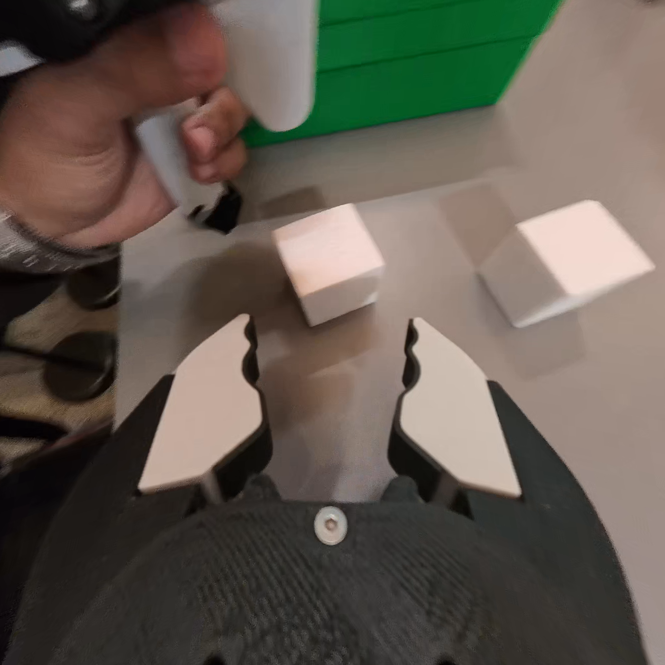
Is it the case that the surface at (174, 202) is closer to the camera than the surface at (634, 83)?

Yes.

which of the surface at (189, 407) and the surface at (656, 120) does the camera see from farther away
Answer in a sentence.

As for the surface at (189, 407) and the surface at (656, 120), the farther away is the surface at (656, 120).

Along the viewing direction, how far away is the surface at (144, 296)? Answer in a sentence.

The picture puts the surface at (144, 296) at a depth of 208 mm.

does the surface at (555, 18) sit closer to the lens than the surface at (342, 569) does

No.

